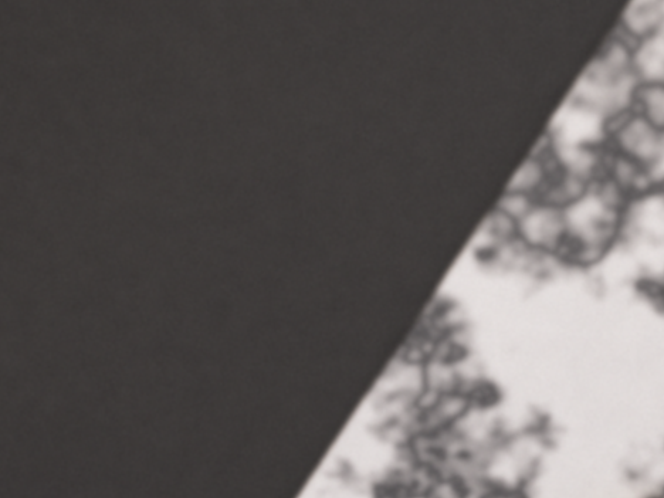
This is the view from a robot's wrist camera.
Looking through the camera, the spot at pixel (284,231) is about 0.095m away.
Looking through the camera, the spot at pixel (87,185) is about 0.094m away.
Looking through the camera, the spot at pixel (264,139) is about 0.092m away.
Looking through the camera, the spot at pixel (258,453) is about 0.104m away.
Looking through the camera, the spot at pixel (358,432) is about 0.102m away.
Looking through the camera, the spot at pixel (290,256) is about 0.096m away.
